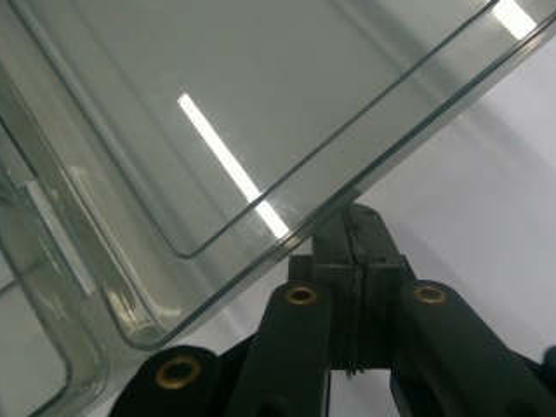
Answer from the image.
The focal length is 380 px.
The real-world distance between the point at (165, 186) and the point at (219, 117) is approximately 2.9 centimeters.
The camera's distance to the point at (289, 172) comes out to 10.0 centimeters.
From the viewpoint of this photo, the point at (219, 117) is 12.8 centimeters away.
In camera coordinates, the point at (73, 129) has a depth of 12.3 centimeters.
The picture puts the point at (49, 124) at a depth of 11.8 centimeters.
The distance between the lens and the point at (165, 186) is 12.5 centimeters.
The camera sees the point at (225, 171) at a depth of 12.3 centimeters.
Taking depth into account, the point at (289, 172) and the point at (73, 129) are 7.2 centimeters apart.
